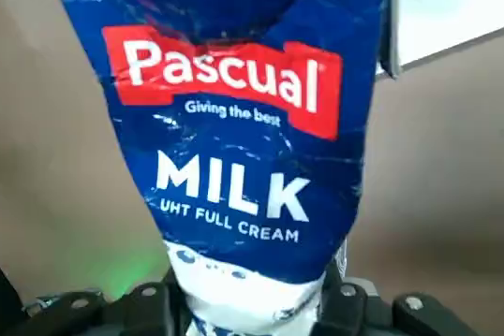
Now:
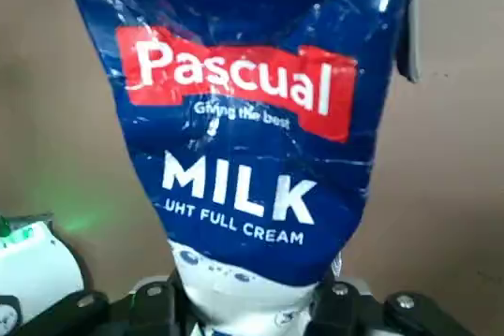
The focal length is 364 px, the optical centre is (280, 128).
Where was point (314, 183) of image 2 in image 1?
moved
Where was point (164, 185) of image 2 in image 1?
moved
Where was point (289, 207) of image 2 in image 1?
moved
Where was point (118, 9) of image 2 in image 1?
moved
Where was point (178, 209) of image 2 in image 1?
moved
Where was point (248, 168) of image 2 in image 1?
moved
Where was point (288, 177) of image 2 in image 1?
moved
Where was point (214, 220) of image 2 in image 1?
moved
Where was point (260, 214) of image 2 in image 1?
moved
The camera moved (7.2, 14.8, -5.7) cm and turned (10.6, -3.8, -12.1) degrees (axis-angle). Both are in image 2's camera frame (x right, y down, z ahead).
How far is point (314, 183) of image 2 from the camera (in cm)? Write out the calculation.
In image 1: it moved, so can't triangulate
Depth: about 8.8 cm
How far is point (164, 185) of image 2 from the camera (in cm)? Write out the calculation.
In image 1: it moved, so can't triangulate
Depth: about 9.4 cm
